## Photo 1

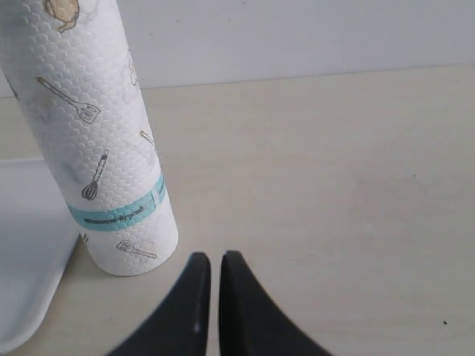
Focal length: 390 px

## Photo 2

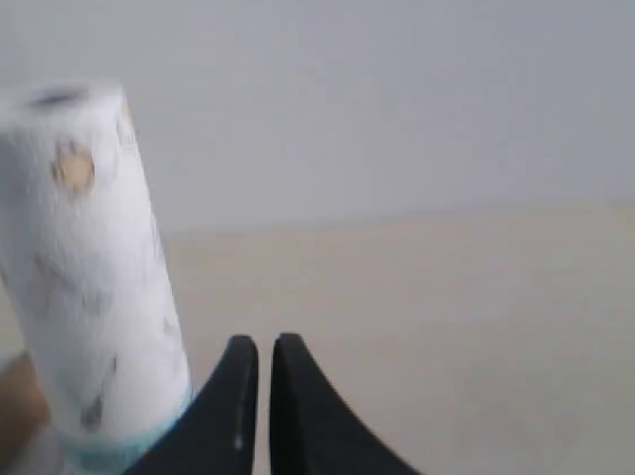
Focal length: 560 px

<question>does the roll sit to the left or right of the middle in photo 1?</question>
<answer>left</answer>
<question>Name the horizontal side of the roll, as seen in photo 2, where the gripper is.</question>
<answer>right</answer>
